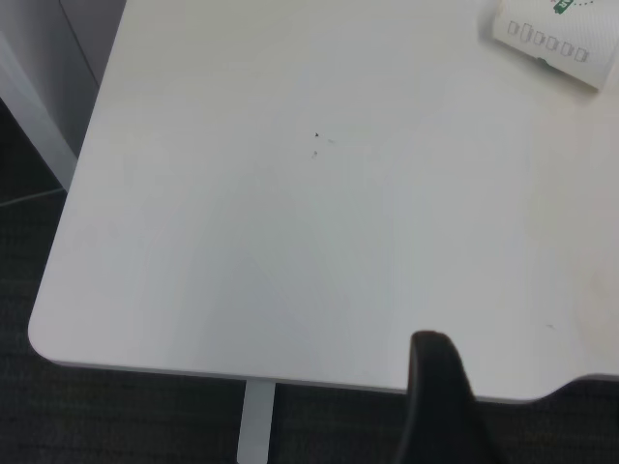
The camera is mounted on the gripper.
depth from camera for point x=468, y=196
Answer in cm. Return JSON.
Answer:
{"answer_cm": 55.4}
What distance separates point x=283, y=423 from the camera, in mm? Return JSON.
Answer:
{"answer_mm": 1189}
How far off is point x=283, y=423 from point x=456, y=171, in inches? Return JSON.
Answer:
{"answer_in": 30.9}
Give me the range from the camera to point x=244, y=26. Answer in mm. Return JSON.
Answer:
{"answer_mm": 641}
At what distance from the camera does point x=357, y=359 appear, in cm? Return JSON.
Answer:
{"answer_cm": 48.8}
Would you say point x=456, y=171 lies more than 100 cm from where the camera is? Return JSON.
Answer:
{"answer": false}
